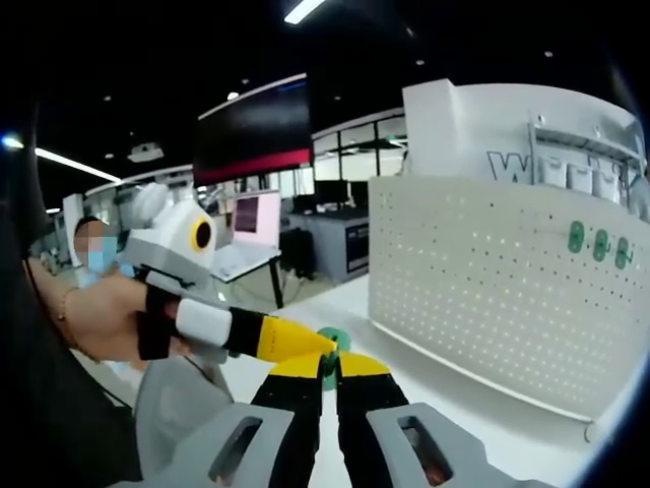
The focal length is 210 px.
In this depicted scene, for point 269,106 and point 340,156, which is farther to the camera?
point 340,156

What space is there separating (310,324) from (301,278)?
2344mm

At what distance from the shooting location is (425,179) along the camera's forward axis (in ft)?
1.128

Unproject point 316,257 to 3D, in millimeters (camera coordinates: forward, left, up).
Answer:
(2876, 168, -75)

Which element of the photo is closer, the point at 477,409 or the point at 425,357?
the point at 477,409

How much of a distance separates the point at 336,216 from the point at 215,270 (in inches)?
84.75

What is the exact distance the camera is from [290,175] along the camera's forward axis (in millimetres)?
5499

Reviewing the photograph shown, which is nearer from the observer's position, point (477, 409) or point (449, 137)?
point (477, 409)

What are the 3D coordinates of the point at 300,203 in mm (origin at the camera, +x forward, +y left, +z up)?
(3062, 419, 700)

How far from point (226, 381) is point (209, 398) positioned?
6.4 centimetres

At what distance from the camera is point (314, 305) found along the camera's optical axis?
0.662m

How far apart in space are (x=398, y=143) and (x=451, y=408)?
403.0cm

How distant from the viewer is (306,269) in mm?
2935

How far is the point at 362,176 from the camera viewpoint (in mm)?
4290

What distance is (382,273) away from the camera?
1.595 ft

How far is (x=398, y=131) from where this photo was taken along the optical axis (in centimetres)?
334.3

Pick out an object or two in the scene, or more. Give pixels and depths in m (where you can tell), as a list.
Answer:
- small green hook assembly (341,338)
- mounting plate (488,286): 0.284 m

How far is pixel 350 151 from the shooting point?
434.6 centimetres
